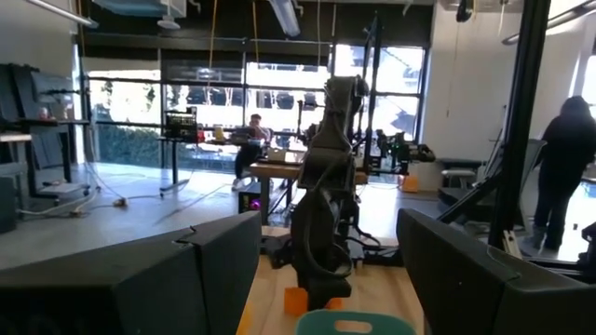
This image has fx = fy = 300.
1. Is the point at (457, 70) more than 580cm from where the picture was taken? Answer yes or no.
no
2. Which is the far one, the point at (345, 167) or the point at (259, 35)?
the point at (259, 35)
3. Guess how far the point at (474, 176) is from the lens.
287cm
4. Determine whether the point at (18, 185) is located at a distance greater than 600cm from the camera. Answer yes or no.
no
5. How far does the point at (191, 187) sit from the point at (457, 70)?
403cm
